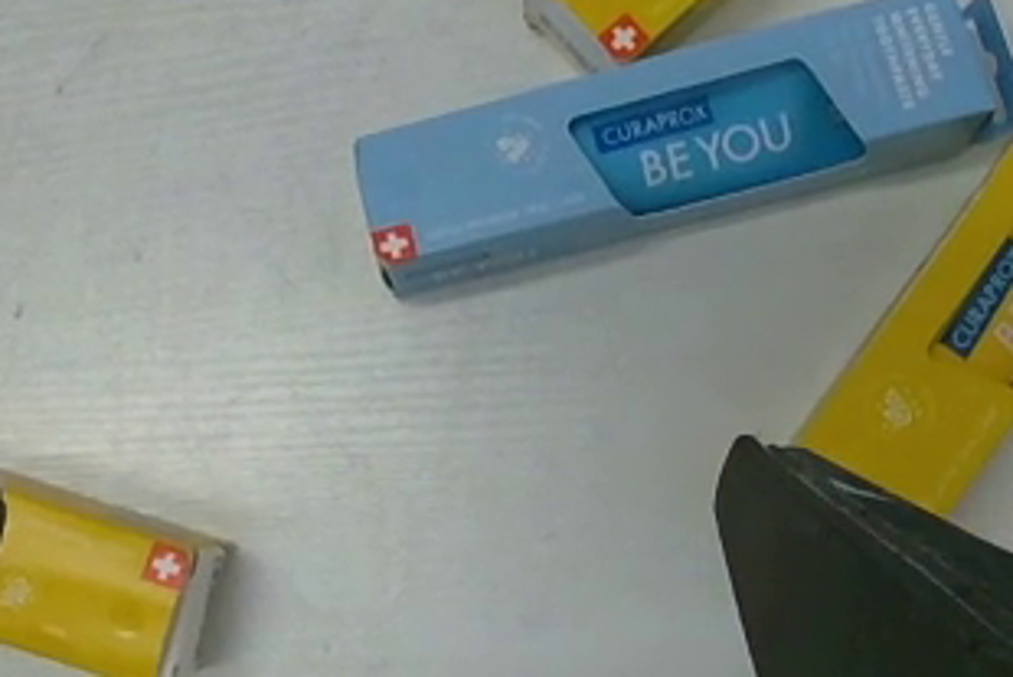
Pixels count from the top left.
length (the light blue carton at (877,86)) - 17 cm
estimated width of the light blue carton at (877,86) - 4 cm
